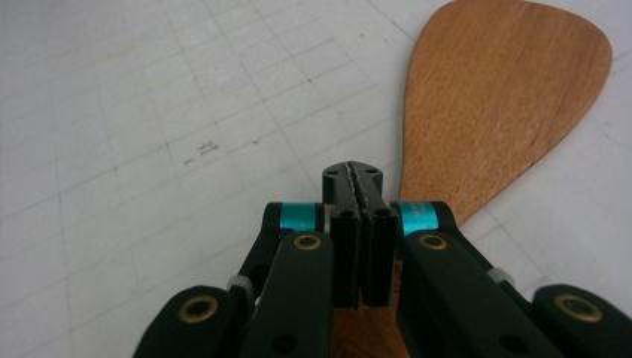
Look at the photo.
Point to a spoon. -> x=498, y=90
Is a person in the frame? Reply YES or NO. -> NO.
